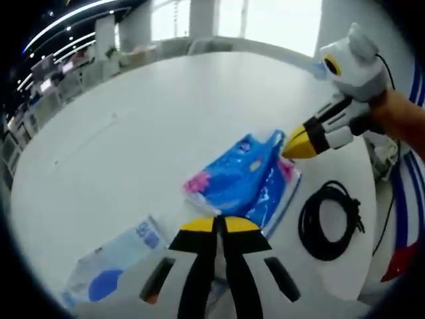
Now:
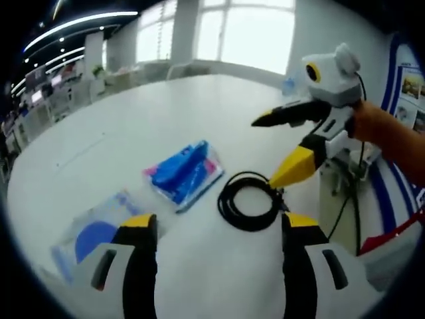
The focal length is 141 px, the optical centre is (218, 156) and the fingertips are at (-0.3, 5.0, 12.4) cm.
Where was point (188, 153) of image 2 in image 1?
[254, 150]
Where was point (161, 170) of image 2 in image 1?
[215, 181]
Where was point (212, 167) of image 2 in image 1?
[287, 172]
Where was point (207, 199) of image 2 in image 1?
[288, 222]
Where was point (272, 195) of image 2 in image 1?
[346, 208]
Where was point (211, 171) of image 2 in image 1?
[288, 177]
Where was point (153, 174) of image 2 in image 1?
[203, 189]
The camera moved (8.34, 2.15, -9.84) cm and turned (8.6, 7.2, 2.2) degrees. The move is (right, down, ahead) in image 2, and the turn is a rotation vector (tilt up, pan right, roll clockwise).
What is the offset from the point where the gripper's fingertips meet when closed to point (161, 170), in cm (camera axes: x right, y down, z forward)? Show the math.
Match in image 1: (215, 181)
Lens distortion: too large to triangulate
Depth by eye ≈ 24.1 cm
Right of the camera ≈ -10.4 cm
Down from the camera ≈ 2.6 cm
Offset = (right, down, depth) - fingertips = (-10.4, 2.6, 24.1) - (-0.3, 5.0, 12.4) = (-10.1, -2.4, 11.7) cm
If I closed now, would that point be between the fingertips? no
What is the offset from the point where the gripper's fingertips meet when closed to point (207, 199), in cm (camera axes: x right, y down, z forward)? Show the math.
Match in image 1: (288, 222)
Lens distortion: too large to triangulate
Depth by eye ≈ 22.7 cm
Right of the camera ≈ -1.8 cm
Down from the camera ≈ 7.2 cm
Offset = (right, down, depth) - fingertips = (-1.8, 7.2, 22.7) - (-0.3, 5.0, 12.4) = (-1.5, 2.2, 10.3) cm
If I closed now, would that point be between the fingertips? no
